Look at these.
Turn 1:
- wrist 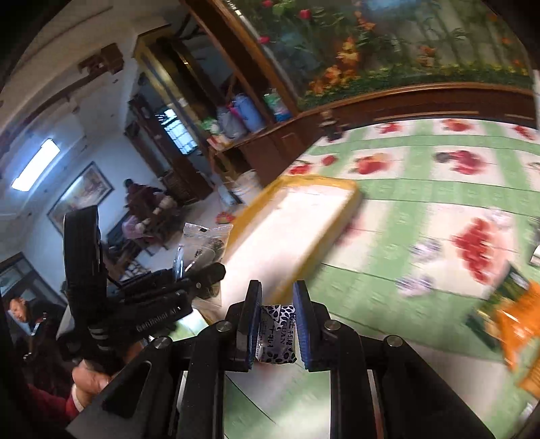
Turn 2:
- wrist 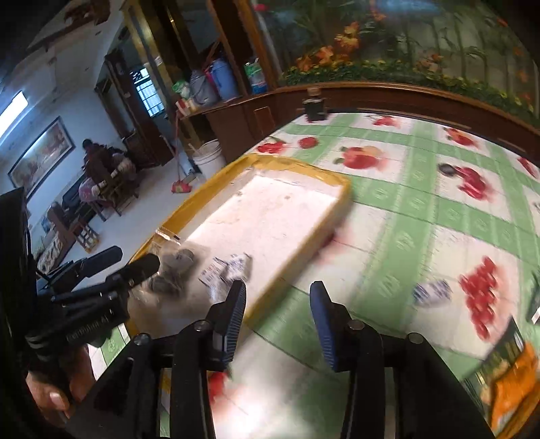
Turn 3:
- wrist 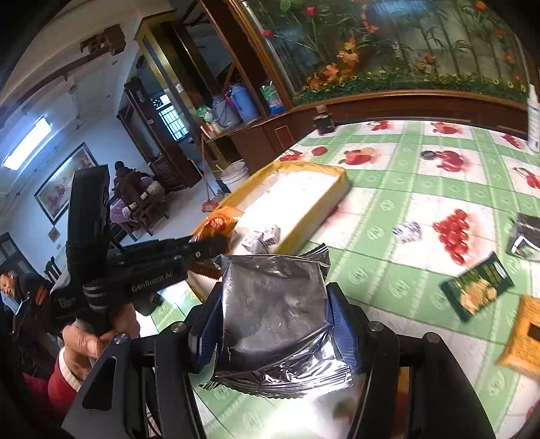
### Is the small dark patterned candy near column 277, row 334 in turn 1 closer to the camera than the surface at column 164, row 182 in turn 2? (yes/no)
Yes

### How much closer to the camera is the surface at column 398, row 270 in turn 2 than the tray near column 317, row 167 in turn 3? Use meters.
0.19

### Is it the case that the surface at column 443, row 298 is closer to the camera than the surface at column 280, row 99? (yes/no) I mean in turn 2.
Yes

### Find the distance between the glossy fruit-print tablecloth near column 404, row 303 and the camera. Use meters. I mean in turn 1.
0.17

